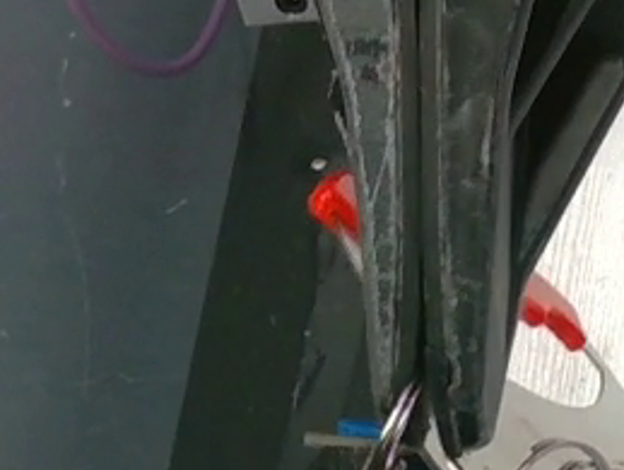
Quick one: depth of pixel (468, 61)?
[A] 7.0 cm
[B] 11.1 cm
B
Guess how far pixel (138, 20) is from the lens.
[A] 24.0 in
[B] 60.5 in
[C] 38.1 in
A
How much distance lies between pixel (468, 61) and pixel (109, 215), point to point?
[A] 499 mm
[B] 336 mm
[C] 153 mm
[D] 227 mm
A
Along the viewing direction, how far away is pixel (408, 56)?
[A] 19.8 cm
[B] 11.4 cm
B
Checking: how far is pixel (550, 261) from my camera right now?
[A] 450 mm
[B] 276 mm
A
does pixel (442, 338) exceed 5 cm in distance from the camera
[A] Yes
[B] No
A
